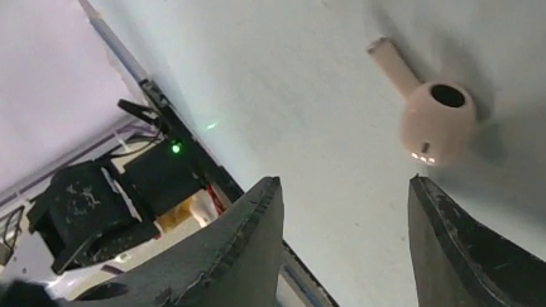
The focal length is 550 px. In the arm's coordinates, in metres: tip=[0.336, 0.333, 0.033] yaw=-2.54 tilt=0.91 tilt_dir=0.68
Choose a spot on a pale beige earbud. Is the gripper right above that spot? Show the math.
Pale beige earbud: pixel (439, 124)
Where the gripper would land: (396, 149)
Offset right in the picture ≈ 0.019 m
Offset up in the picture ≈ 0.042 m
Picture right, in the arm's axes = (cos(yaw), sin(yaw)) = (cos(-2.54), sin(-2.54)) = (-0.824, -0.566)
Picture up, in the arm's axes = (-sin(yaw), cos(yaw)) = (0.566, -0.824)
Move = offset right × picture right + offset up × picture up = 0.019 × (-0.824, -0.566) + 0.042 × (0.566, -0.824) = (0.008, -0.045) m
Goal = tip + move = (0.336, 0.333) + (0.008, -0.045) = (0.344, 0.288) m
Distance to move = √(0.008² + (-0.045)²) = 0.046 m
Lined up (within 0.02 m)? 0.046 ≥ 0.02, so no
